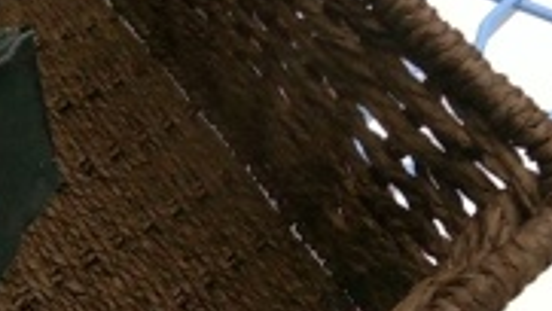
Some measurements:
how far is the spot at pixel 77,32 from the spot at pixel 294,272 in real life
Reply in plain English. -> About 12.0 cm.
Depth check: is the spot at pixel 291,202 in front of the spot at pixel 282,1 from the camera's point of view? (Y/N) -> N
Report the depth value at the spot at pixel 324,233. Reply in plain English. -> Looks like 19.4 cm.
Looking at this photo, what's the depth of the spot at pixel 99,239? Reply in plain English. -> Estimated at 20.8 cm.
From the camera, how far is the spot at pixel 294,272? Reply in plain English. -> The depth is 21.0 cm.
